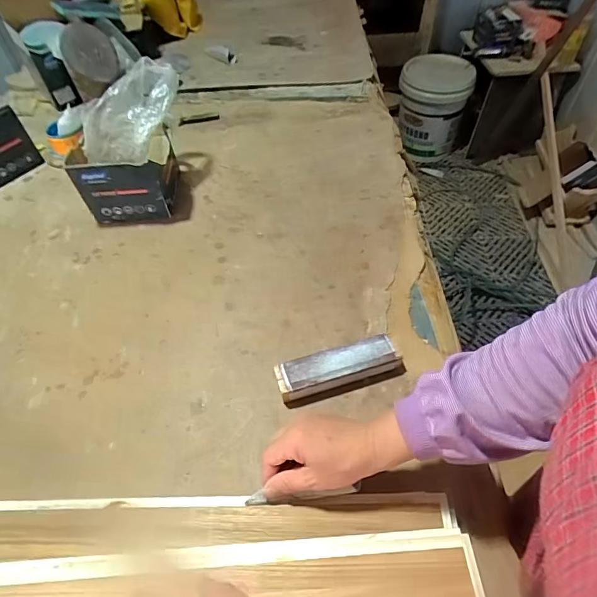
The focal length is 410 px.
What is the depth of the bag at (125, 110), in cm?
64.2
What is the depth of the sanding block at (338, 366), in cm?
51.6
